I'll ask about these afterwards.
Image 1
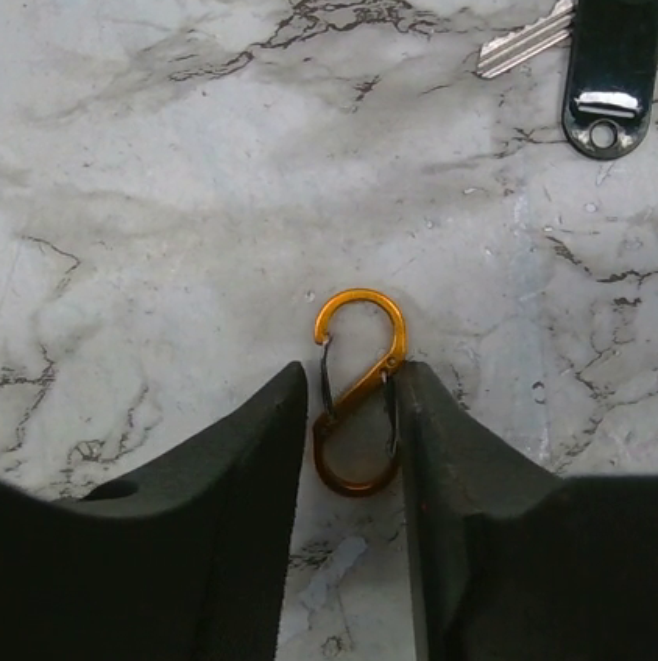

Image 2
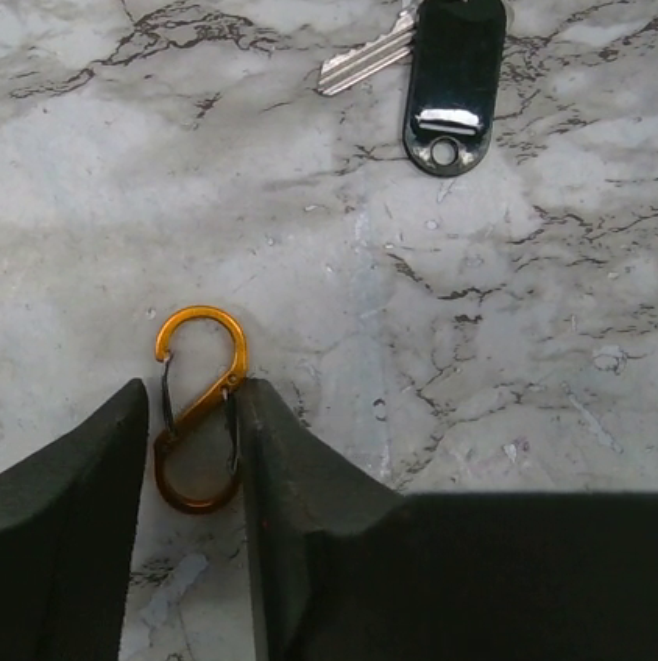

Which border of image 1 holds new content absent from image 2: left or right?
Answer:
left
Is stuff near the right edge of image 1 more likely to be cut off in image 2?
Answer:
no
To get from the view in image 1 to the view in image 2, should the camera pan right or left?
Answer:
right
